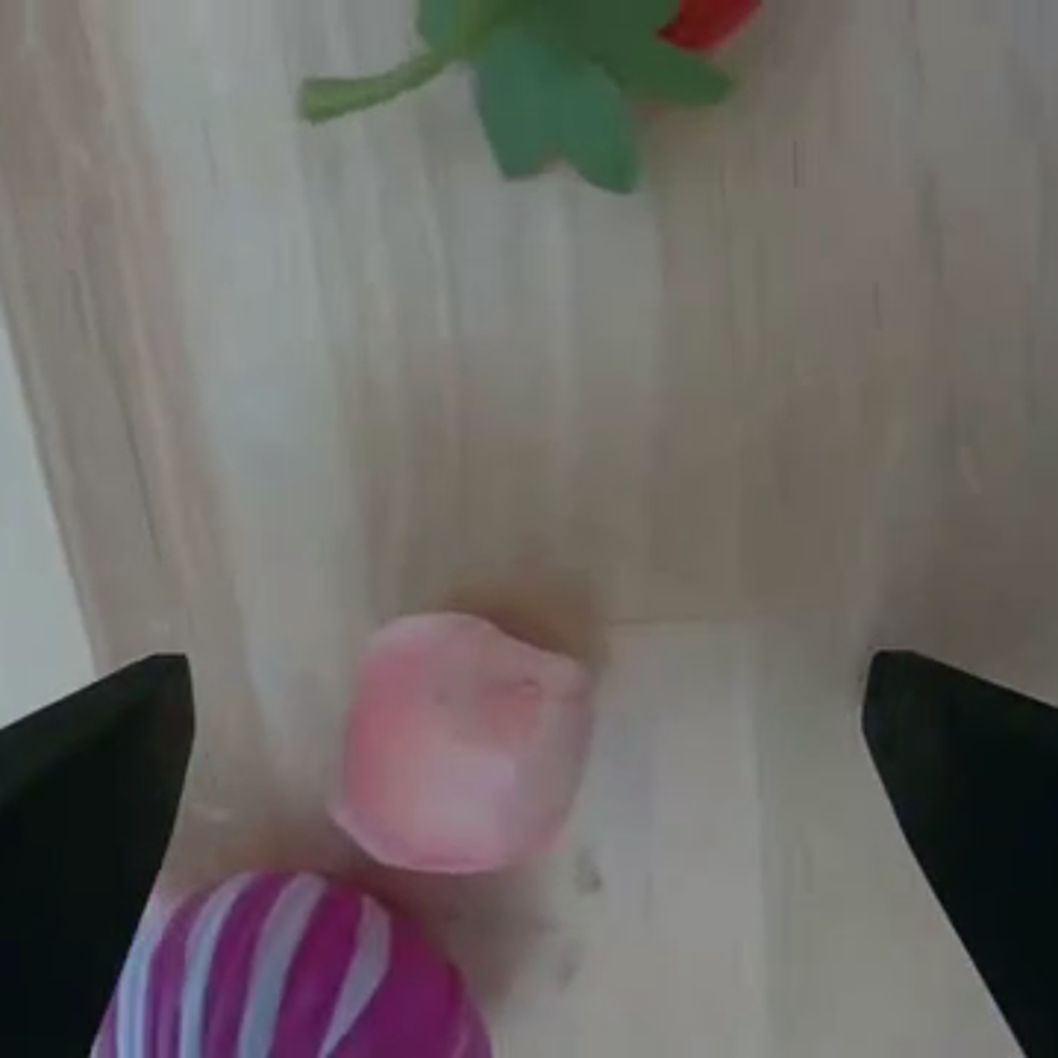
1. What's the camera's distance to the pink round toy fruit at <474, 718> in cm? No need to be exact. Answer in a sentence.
The camera is 11 centimetres from the pink round toy fruit at <474, 718>.
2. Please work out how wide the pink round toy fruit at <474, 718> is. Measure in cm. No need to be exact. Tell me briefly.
3 centimetres or so.
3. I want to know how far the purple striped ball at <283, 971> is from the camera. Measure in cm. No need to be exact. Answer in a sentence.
The purple striped ball at <283, 971> sits about 11 centimetres away.
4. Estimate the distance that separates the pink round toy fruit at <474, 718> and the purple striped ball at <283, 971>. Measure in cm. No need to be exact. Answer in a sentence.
My estimate is 4 centimetres.
